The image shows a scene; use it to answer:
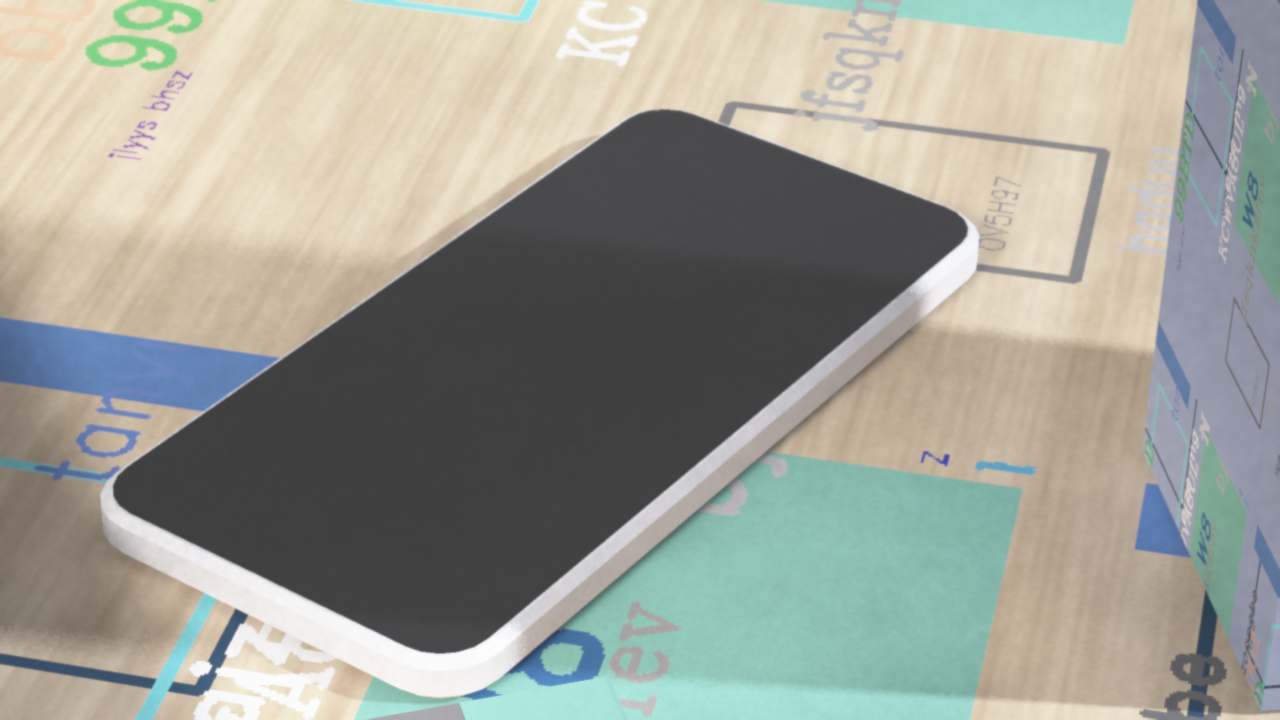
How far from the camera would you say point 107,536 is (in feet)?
1.717

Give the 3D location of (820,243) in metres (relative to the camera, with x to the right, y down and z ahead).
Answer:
(0.031, -0.020, 0.585)

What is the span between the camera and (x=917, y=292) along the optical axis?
0.574 meters

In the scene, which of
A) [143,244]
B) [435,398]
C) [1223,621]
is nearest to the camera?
[1223,621]

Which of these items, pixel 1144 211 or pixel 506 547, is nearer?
pixel 506 547

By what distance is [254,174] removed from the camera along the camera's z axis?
0.617 metres

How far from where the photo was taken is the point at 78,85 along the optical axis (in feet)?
2.111

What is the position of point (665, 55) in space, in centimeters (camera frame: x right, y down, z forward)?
(0.5, -6.0, 65.6)

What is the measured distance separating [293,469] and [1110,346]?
144 millimetres

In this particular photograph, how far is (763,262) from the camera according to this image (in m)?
0.580

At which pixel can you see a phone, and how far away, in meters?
(538, 399), 0.545 meters

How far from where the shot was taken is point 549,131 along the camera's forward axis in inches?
24.86

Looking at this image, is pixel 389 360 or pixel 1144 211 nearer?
pixel 389 360

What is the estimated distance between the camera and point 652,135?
0.615m

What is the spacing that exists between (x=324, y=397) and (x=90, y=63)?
0.135 m

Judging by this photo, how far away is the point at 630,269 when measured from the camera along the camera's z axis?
577 millimetres

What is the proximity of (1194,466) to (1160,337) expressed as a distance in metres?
0.025

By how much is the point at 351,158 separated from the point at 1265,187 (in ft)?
0.673
